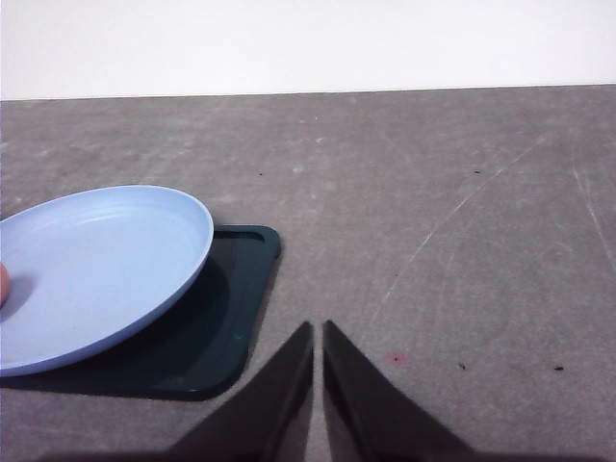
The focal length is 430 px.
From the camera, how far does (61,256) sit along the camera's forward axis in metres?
0.34

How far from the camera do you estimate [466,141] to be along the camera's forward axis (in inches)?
20.09

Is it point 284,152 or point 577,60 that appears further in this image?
point 577,60

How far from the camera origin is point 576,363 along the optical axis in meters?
0.25

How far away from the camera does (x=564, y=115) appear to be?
1.843 feet

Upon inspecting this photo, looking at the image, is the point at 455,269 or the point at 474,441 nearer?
the point at 474,441

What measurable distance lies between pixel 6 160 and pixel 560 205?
61.6cm

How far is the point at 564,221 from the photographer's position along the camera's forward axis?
364 mm

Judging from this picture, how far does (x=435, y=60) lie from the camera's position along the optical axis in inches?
25.63

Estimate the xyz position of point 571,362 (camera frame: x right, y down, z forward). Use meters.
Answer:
(0.145, 0.075, 0.248)

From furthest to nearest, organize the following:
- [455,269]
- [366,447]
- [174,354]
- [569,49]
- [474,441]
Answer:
[569,49] > [455,269] > [174,354] > [474,441] > [366,447]

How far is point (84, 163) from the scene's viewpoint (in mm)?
517

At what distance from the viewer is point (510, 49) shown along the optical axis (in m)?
0.63

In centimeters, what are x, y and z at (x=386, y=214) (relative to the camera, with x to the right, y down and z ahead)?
(6.3, -1.4, 38.9)

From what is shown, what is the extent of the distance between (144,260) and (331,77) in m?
0.46

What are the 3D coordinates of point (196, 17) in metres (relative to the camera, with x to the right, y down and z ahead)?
(-0.176, -0.313, 0.646)

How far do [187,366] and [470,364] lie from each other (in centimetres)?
16.3

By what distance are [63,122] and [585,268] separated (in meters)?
0.67

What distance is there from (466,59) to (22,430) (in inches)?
26.24

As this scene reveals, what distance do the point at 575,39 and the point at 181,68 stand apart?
1.920 ft

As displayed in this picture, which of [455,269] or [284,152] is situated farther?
[284,152]

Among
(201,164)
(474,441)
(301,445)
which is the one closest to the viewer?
(301,445)

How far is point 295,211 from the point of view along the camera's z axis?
0.40 metres
